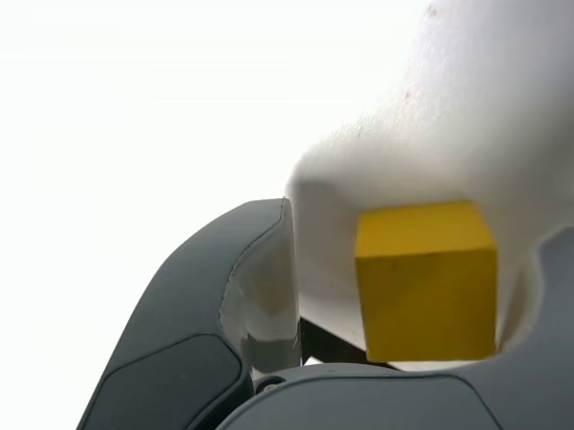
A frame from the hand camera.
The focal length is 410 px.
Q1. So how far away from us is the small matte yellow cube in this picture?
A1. 12.1 centimeters.

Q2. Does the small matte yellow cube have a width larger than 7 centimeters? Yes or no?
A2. No.

